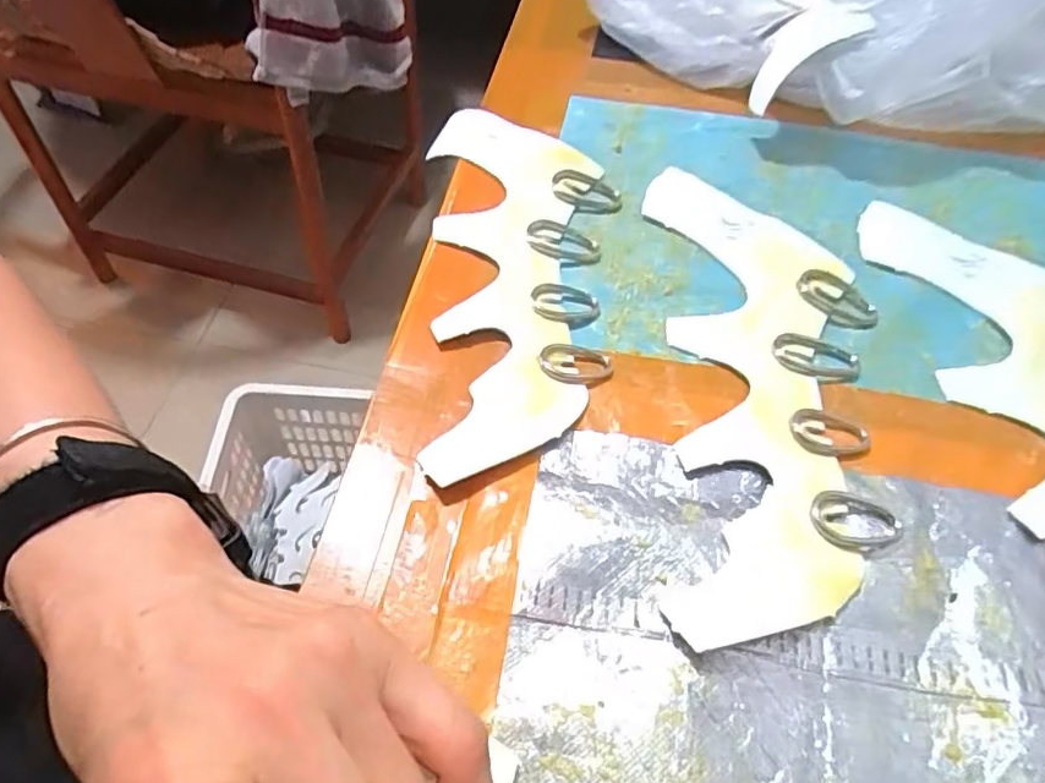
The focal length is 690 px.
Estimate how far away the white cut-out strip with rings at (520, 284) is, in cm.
30.1
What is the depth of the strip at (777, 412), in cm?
26.4
